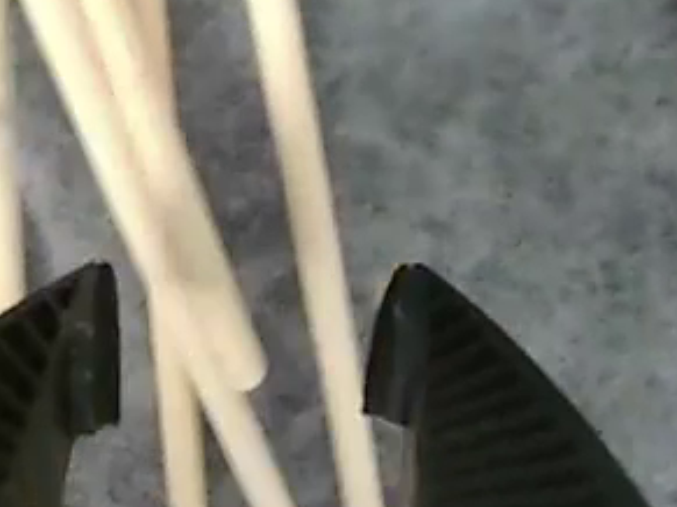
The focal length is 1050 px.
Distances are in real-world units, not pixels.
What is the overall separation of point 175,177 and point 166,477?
0.053m

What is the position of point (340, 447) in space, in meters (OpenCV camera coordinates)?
(0.000, 0.029, 0.163)

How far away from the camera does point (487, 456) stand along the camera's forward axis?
10.1 cm

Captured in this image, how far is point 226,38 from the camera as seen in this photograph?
5.17 inches

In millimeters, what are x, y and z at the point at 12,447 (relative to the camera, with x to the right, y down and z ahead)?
(-30, 18, 98)

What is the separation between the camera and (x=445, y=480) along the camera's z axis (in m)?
0.097

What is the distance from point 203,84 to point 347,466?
0.211 ft

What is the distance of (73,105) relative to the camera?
129 millimetres

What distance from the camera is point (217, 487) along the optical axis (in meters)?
0.167

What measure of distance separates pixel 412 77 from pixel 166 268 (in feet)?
0.137

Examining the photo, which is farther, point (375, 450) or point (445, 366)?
point (375, 450)

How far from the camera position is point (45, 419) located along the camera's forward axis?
0.106m

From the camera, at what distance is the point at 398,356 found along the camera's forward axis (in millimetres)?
118

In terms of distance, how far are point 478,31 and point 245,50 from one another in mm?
30

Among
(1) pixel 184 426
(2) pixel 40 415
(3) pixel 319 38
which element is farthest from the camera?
(1) pixel 184 426

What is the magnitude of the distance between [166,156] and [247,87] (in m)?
0.014

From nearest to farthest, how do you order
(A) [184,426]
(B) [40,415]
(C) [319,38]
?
1. (B) [40,415]
2. (C) [319,38]
3. (A) [184,426]

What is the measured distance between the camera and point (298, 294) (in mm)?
151

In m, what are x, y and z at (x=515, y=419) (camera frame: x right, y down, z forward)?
(0.017, 0.016, 0.105)

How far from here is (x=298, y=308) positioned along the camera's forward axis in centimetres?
15.2

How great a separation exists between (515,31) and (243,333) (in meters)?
0.055

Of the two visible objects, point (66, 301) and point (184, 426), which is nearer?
point (66, 301)

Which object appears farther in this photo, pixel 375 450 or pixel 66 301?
pixel 375 450
